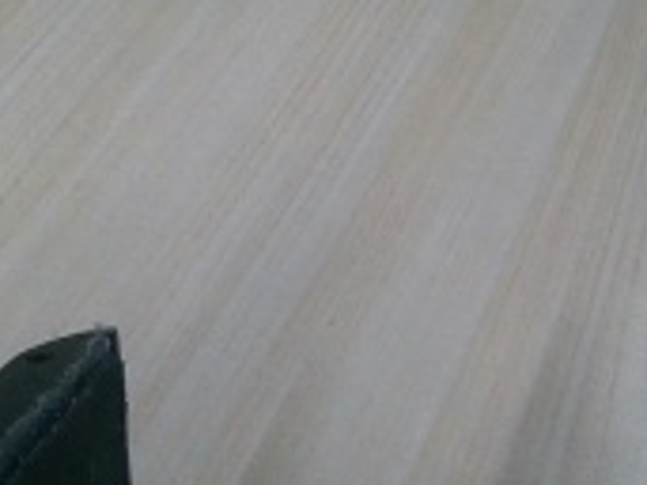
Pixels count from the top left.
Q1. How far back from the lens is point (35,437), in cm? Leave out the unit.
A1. 7.2

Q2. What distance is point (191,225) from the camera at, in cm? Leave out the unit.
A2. 15.4

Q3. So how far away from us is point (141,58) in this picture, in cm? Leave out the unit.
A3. 17.4

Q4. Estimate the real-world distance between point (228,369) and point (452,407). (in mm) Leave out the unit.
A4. 38

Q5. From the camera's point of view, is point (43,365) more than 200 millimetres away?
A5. Nope.

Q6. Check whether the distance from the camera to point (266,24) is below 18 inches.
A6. Yep.

